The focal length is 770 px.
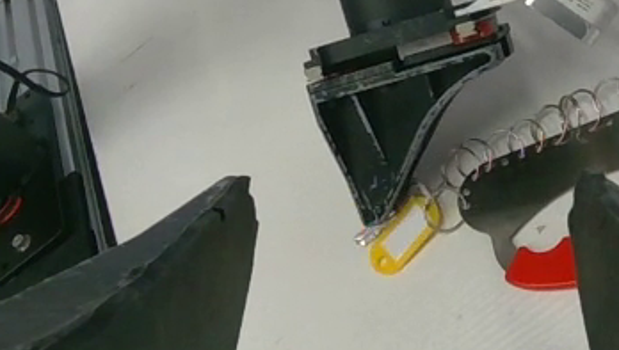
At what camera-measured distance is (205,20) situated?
65.8cm

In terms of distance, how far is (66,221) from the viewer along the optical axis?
61.0 centimetres

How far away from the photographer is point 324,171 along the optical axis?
1.622 ft

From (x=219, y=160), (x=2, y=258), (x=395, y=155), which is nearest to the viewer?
(x=395, y=155)

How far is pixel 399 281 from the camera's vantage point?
42.2 cm

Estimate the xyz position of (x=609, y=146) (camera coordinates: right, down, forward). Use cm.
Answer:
(15.8, -1.4, 38.9)

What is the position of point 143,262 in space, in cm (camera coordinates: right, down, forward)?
(-2.1, 1.1, 10.3)

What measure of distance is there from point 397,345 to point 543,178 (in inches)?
4.58

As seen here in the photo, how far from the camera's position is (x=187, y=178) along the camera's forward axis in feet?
1.854

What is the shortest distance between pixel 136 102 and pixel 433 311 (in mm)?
348

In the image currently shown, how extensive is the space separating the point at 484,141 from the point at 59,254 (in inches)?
13.04

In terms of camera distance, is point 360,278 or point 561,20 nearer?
point 561,20

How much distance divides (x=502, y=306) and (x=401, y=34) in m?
0.144

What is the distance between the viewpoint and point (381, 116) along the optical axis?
399mm

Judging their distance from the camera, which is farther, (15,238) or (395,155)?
(15,238)

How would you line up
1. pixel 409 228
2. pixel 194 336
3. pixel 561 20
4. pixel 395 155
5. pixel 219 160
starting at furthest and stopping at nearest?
pixel 219 160
pixel 409 228
pixel 395 155
pixel 561 20
pixel 194 336

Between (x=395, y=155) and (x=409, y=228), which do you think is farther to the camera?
(x=409, y=228)

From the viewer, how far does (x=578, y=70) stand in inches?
16.67

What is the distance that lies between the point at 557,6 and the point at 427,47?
0.066 meters

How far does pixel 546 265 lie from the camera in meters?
0.377

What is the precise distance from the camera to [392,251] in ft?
1.420

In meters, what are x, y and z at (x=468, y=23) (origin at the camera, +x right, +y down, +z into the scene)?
(0.078, -0.074, 0.364)

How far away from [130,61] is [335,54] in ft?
1.149
